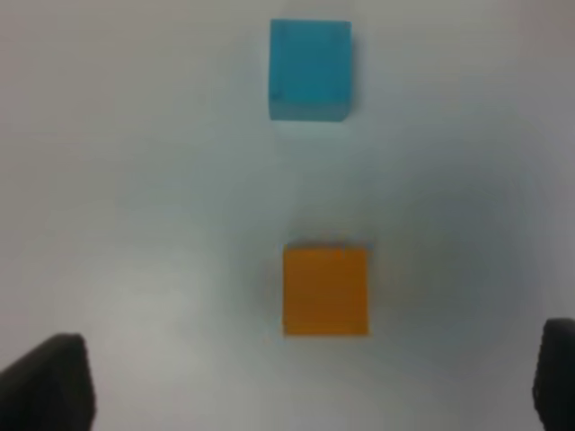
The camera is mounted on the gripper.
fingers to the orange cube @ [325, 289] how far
13.1 centimeters
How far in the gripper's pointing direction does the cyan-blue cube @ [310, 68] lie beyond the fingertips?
16.3 centimeters
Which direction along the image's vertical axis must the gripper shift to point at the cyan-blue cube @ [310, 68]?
up
